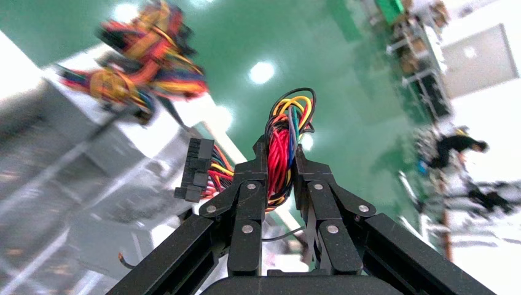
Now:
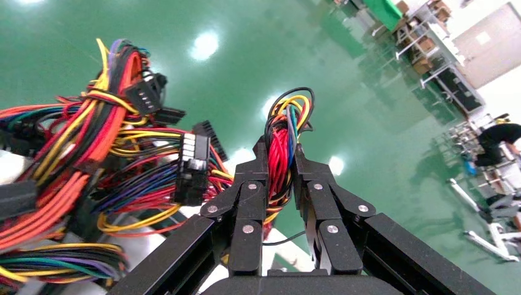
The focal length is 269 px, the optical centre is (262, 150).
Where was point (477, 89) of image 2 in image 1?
[451, 99]
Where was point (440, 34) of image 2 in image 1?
[432, 38]
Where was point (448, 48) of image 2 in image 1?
[435, 55]
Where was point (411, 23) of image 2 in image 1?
[410, 20]
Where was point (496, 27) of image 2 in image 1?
[483, 45]
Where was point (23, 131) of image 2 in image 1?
[114, 43]
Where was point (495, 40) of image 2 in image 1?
[478, 57]
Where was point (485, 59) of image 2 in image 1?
[465, 73]
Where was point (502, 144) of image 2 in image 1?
[453, 152]
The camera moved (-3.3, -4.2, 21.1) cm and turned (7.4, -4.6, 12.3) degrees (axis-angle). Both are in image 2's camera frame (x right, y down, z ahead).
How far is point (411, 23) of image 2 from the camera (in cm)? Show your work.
Match in image 1: (410, 20)
Lens distortion: small
Without the rotation = (410, 20) rotated by (-7.4, 4.6, -12.3) degrees = (402, 26)
Shift in x = 402 - 411 = -9 px, too small to triangulate
Depth ≈ 396.3 cm
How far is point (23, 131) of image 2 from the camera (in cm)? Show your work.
Match in image 1: (114, 43)
Lens distortion: small
Without the rotation = (114, 43) rotated by (-7.4, 4.6, -12.3) degrees = (131, 113)
Shift in x = 131 - 23 = 108 px
Pixels from centre = 131 - 262 = -131 px
Depth = (focal length * move right - pixels from centre * move ahead) / shift = (269 * (-3.3) - (-131) * 21.1) / 108 = (-887.7 - (-2764.1)) / 108 = 1876.4 / 108 = 17.4 cm
